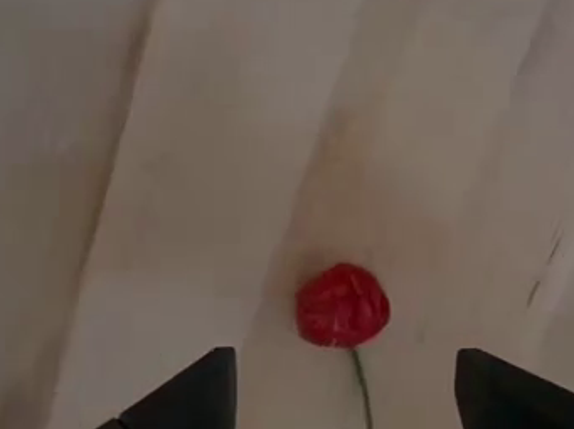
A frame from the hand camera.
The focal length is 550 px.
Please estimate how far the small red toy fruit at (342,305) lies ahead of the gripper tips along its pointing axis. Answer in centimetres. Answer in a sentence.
The gripper's remaining advance to be level with the small red toy fruit at (342,305) is 4.1 centimetres.
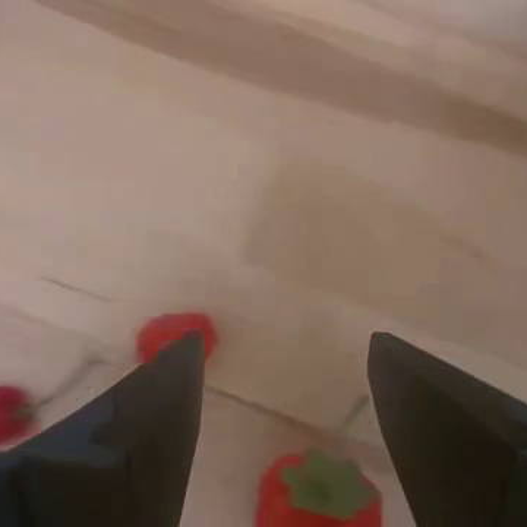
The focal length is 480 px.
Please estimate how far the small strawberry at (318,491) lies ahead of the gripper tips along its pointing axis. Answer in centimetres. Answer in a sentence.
The gripper's remaining advance to be level with the small strawberry at (318,491) is 3.1 centimetres.
